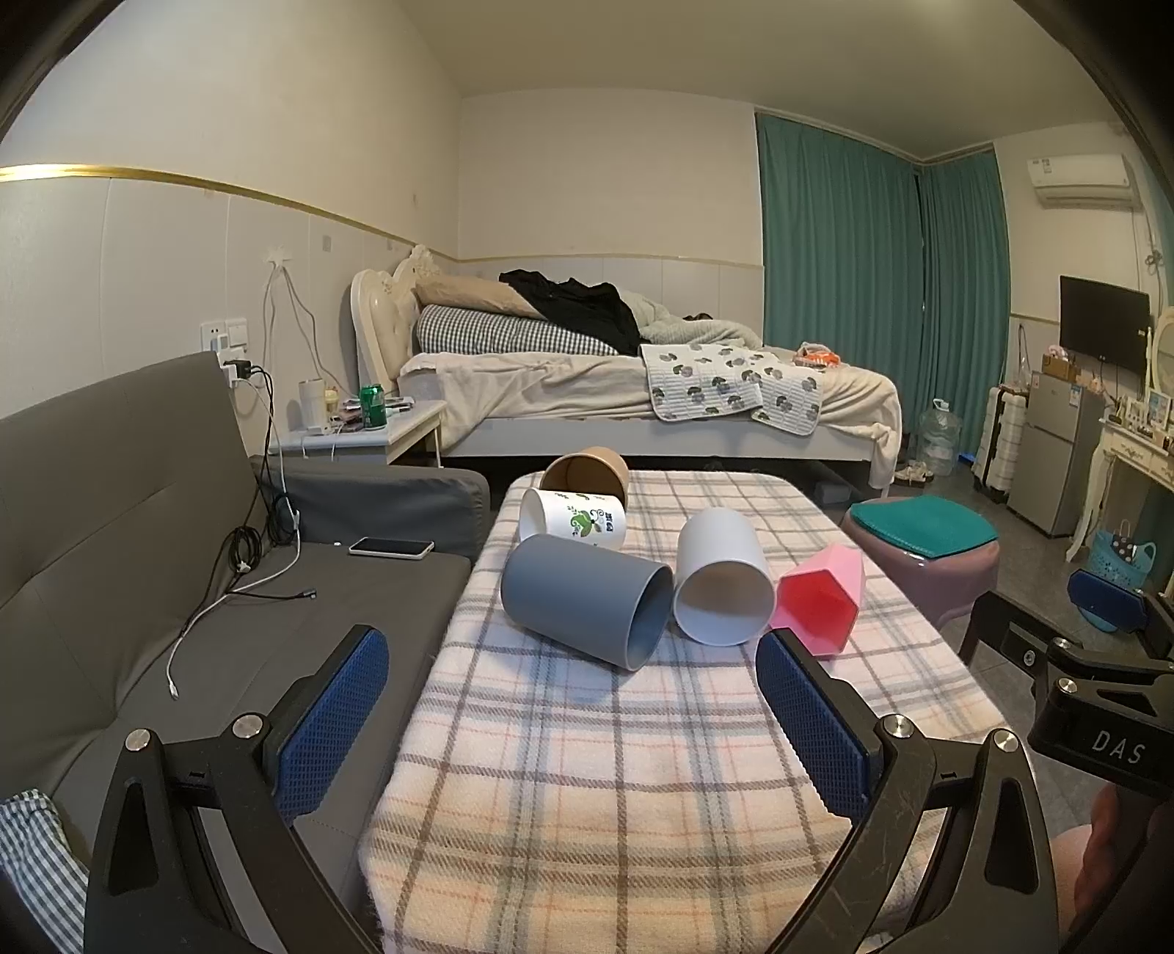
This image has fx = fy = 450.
To tow the phone closer to the centre of the photo, which side of it should the rope be tied to, left or right?
A) left
B) right
Answer: B
Suppose the frame gets spun around a half turn. Would the phone then be to the right or left of the grey cup at x=605, y=604?
A) left
B) right
Answer: B
If the brown cup at x=596, y=468 and the phone swapped places, would the brown cup at x=596, y=468 end up closer to the camera than it is now?
A) yes
B) no
Answer: B
